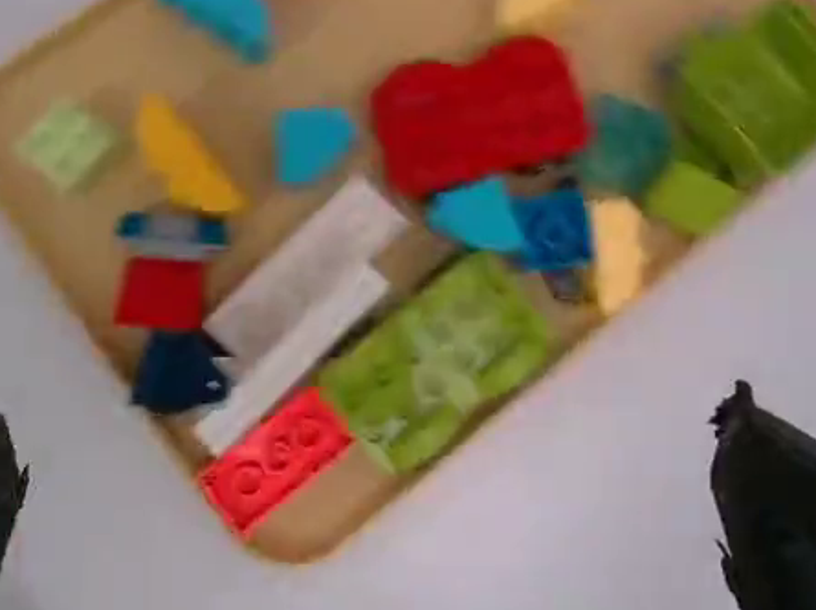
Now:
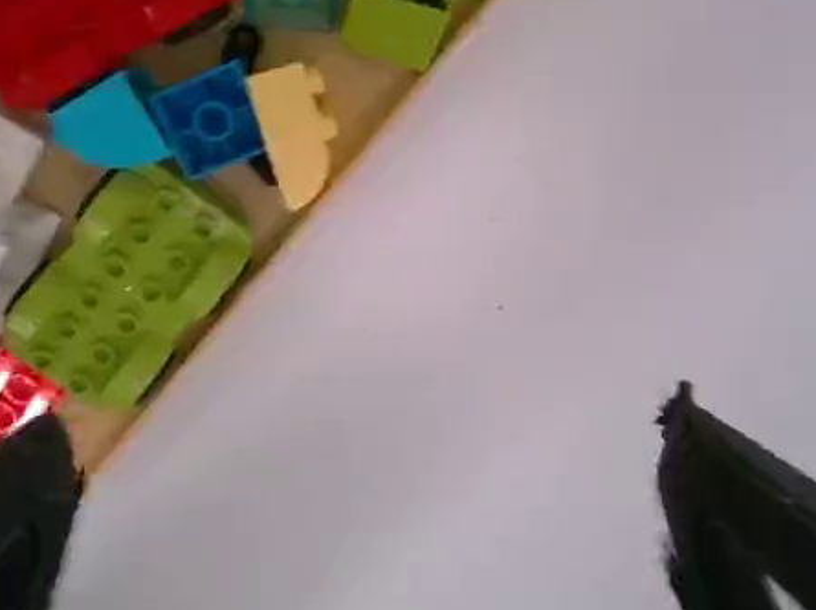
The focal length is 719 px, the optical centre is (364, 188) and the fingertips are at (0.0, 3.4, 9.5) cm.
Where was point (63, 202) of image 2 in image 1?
[396, 276]
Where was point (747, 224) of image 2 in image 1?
out of view
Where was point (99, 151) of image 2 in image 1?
[475, 229]
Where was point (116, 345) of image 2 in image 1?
[418, 405]
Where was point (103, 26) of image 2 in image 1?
[493, 144]
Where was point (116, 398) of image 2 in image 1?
[407, 455]
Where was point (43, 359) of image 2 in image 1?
[354, 403]
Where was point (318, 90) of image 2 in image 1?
[639, 222]
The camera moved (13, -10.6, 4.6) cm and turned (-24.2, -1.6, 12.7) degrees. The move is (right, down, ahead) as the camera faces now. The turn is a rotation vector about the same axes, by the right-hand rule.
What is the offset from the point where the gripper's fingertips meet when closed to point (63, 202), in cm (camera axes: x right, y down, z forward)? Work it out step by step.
Same point in image 1: (396, 276)
Lens distortion: small
With the camera's turn undone = (396, 276) rotated by (24.2, 1.6, -12.7) degrees = (402, -45)
Disparity in x = 402 - 63 = 339 px
Pixels from centre = 402 - 364 = 38 px
Depth = (focal length · move right - pixels from centre · move ahead) / disparity = (719 · 13 - 38 · 4.6) / 339 = (9347 - 174.8) / 339 = 9172.2 / 339 = 27.1 cm
Right of the camera = (x - centre x) · depth / focal length = (63 - 364) · 27.1 / 719 = -11.3 cm
Down from the camera = (y - centre y) · depth / focal length = (202 - 188) · 27.1 / 719 = 0.5 cm
From the fingertips = (right, down, depth) - fingertips = (-11.3, 0.5, 27.1) - (0.0, 3.4, 9.5) = (-11.3, -2.9, 17.6) cm
Between the fingers? no
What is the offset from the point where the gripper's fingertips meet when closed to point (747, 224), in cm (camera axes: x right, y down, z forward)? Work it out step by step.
Same point in image 1: out of view, so can't triangulate
Estimated depth ≈ 28.7 cm
Right of the camera = (x - centre x) · depth / focal length = (747 - 364) · 28.7 / 719 = 15.3 cm
Down from the camera = (y - centre y) · depth / focal length = (224 - 188) · 28.7 / 719 = 1.4 cm
From the fingertips = (right, down, depth) - fingertips = (15.3, 1.4, 28.7) - (0.0, 3.4, 9.5) = (15.3, -2.0, 19.2) cm
Between the fingers? no
